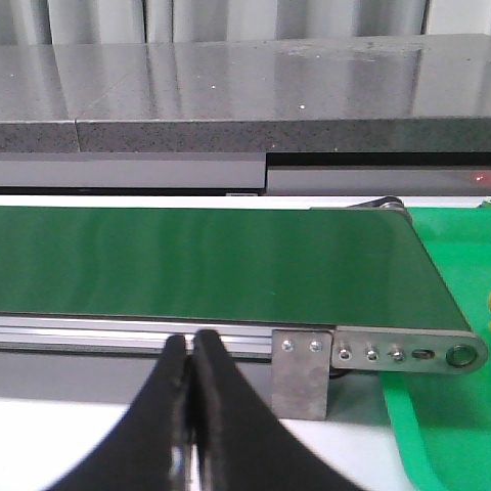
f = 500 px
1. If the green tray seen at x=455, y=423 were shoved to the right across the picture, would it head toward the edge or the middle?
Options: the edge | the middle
the edge
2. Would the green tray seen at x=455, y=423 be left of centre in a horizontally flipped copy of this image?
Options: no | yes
yes
